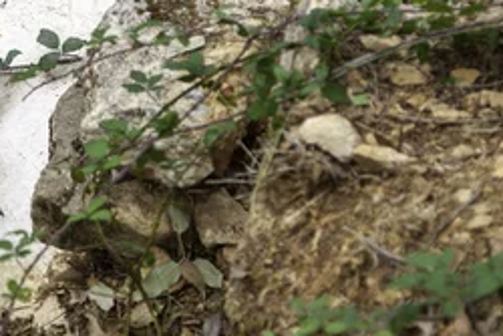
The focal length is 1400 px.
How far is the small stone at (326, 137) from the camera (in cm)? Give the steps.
Edges: (303, 121), (359, 146)
Physical size ~ 10.8 cm
Size in pixels = sqrt((359 - 303)**2 + (146 - 121)**2) = 61 px
Distance from the camera = focal length * physical size / size in pixels = 1400 * 10.8 / 61 = 247.9 cm
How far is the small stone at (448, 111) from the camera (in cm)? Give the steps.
Edges: (420, 105), (467, 121)
Physical size ~ 8.8 cm
Size in pixels = sqrt((467 - 420)**2 + (121 - 105)**2) = 50 px
Distance from the camera = focal length * physical size / size in pixels = 1400 * 8.8 / 50 = 246.4 cm
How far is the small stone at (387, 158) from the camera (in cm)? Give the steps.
Edges: (353, 151), (413, 164)
Physical size ~ 10.7 cm
Size in pixels = sqrt((413 - 353)**2 + (164 - 151)**2) = 61 px
Distance from the camera = focal length * physical size / size in pixels = 1400 * 10.7 / 61 = 245.6 cm
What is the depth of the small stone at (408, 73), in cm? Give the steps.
Edges: (388, 73), (427, 75)
Physical size ~ 7.2 cm
Size in pixels = sqrt((427 - 388)**2 + (75 - 73)**2) = 39 px
Distance from the camera = focal length * physical size / size in pixels = 1400 * 7.2 / 39 = 258.5 cm
